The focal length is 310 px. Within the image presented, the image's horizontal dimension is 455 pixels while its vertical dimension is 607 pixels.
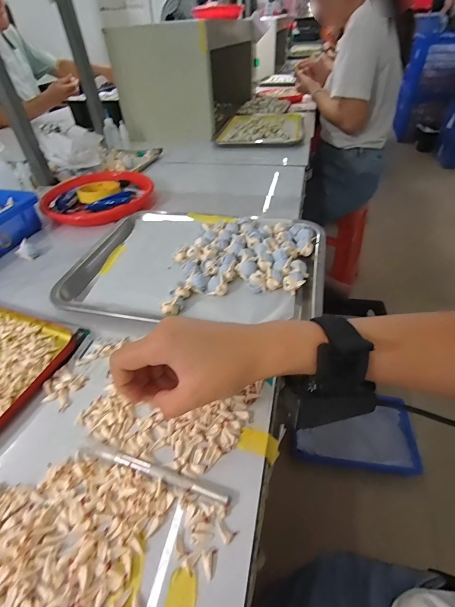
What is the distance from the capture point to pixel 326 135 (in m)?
1.103

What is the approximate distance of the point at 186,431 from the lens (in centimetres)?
28.4

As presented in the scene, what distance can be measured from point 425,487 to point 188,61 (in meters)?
1.361

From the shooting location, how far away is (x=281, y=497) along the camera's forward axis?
0.888 m

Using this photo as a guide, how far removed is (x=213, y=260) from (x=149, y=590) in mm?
346

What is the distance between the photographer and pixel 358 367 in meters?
0.232

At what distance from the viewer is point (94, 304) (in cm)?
41.5

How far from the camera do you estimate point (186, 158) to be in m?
0.846

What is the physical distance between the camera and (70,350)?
367mm

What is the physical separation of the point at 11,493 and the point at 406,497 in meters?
1.013

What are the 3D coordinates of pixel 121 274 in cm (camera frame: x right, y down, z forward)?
(-16.0, -4.4, 47.2)

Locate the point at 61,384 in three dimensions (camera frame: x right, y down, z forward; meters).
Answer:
(-0.176, 0.086, 0.331)

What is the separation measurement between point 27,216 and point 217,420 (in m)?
0.500

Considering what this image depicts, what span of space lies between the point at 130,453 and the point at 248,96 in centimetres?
152.8

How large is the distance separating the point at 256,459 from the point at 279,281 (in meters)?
0.217

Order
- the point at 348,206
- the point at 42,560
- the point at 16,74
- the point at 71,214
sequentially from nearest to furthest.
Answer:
the point at 42,560, the point at 71,214, the point at 348,206, the point at 16,74

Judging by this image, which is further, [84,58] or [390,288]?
[390,288]

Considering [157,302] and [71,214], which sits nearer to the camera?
[157,302]

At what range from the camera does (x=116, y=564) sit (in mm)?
219

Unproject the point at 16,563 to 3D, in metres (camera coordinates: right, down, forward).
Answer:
(-0.147, 0.181, 0.218)

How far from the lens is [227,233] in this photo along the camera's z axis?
0.499 meters

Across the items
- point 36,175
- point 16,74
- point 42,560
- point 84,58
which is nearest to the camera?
point 42,560
